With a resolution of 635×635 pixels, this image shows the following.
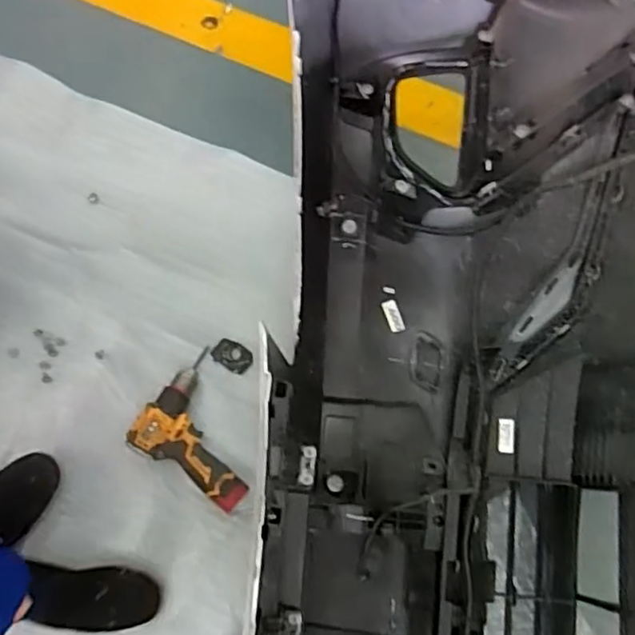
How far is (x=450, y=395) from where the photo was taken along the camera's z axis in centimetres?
95.4

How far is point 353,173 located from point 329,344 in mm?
262

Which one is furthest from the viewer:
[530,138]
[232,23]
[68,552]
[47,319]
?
[232,23]

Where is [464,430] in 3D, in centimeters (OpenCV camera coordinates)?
(21.3, 16.5, 92.4)

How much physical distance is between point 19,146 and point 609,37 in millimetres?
951

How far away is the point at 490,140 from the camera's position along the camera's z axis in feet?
2.726

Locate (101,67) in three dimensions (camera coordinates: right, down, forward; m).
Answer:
(-0.426, -0.492, 1.252)

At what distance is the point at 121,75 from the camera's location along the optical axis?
1.252 m

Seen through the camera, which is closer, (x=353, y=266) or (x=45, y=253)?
(x=353, y=266)

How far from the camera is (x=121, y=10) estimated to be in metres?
1.187

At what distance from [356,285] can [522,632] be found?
1.923ft

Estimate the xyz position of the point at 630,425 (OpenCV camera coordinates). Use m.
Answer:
(0.447, 0.154, 0.907)

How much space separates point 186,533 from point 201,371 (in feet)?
0.827

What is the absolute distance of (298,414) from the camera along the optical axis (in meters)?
0.988

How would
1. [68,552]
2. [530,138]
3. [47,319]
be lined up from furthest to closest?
[47,319] > [68,552] > [530,138]

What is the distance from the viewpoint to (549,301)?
0.958 meters

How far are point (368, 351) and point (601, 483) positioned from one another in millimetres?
389

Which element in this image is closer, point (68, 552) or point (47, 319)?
point (68, 552)

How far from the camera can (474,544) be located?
90.4cm

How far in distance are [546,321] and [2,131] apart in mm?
985

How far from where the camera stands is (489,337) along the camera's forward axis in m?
1.000

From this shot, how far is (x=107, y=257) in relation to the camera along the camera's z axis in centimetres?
109.0

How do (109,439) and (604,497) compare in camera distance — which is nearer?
(109,439)
